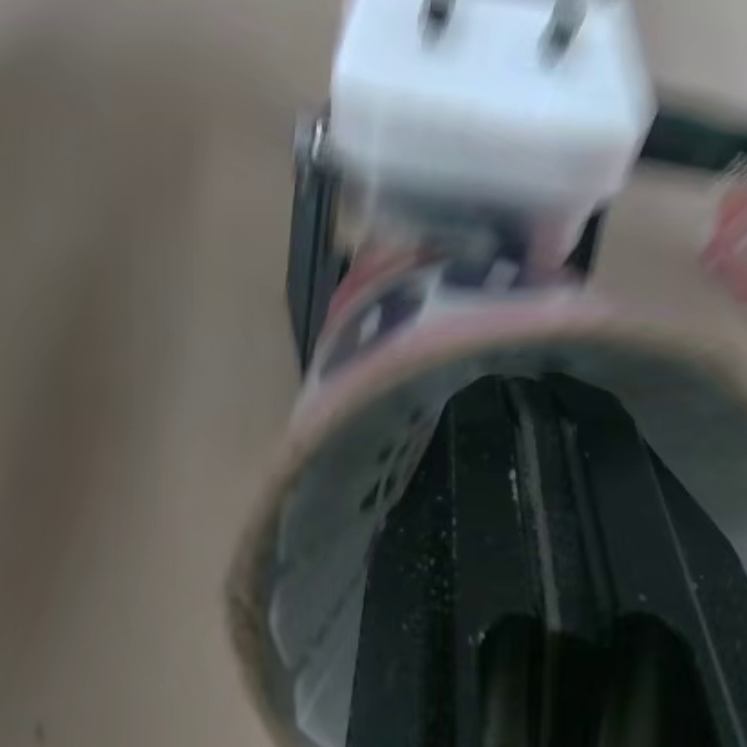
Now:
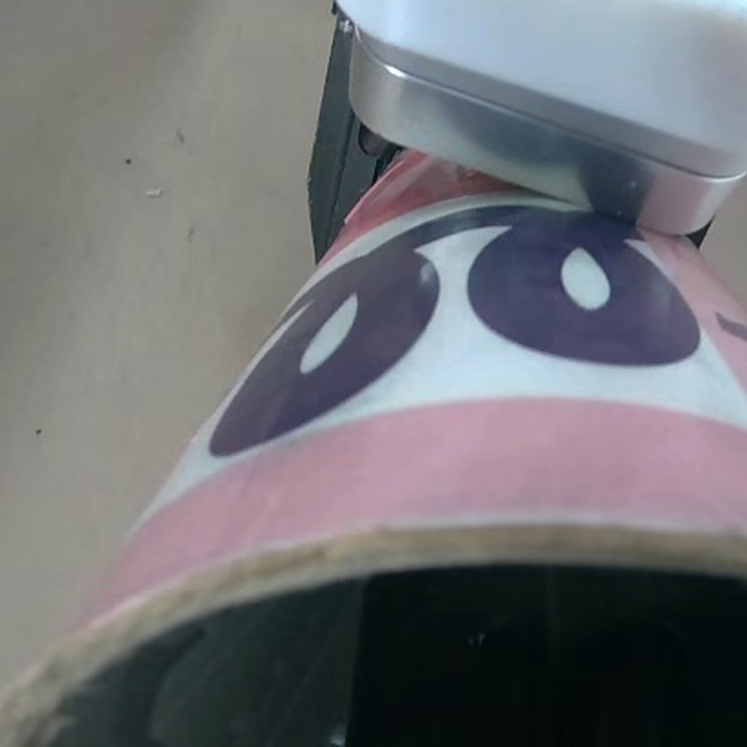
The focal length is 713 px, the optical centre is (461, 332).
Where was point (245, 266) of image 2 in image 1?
[245, 392]
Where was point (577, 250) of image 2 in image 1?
moved
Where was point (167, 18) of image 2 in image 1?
[133, 217]
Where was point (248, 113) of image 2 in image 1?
[216, 275]
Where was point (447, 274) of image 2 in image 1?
moved
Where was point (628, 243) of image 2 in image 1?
moved
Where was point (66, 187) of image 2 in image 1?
[82, 362]
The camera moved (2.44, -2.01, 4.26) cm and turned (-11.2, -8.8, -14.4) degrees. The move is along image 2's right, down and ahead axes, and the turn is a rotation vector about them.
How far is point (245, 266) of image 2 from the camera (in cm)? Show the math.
In image 1: (245, 392)
Lens distortion: small
With the camera's turn undone = (245, 392) rotated by (11.2, 8.8, 14.4) degrees = (367, 213)
Parallax in x = 367 - 245 = 122 px
Pixels from centre = 367 - 461 = -94 px
Depth = (focal length * move right - pixels from centre * move ahead) / parallax = (713 * 2.44 - (-94) * 4.26) / 122 = (1739.72 - (-400.44)) / 122 = 2140.16 / 122 = 17.5 cm
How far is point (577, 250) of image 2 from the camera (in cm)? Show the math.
In image 1: it moved, so can't triangulate
Estimated depth ≈ 6.2 cm
